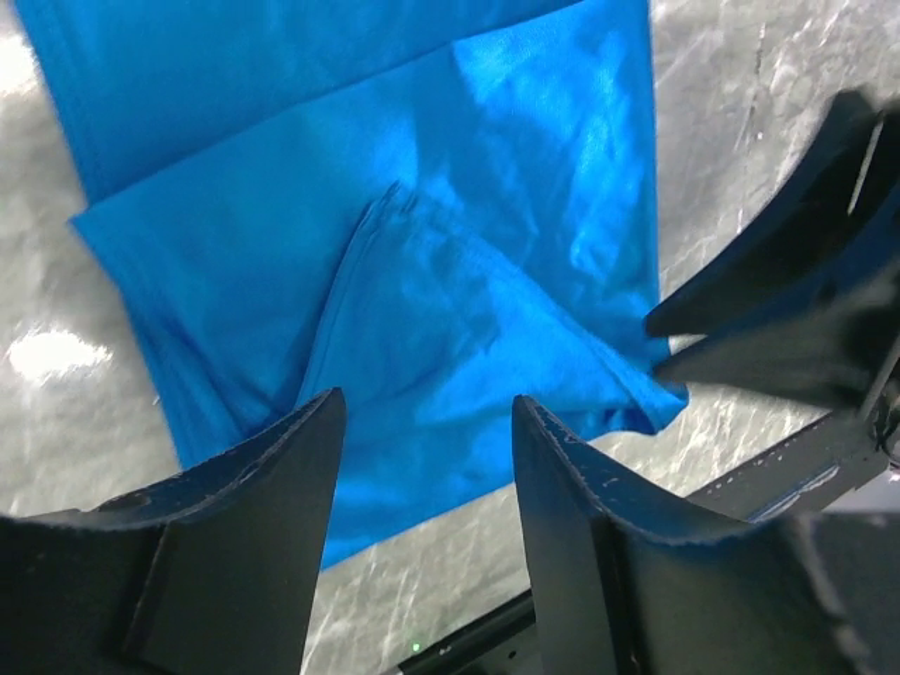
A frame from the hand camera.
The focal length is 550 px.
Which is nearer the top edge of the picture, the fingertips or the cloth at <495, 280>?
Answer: the cloth at <495, 280>
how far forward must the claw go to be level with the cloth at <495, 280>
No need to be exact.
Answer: 104mm
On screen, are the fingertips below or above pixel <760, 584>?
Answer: above
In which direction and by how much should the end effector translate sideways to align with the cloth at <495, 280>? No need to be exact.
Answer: right: 27mm
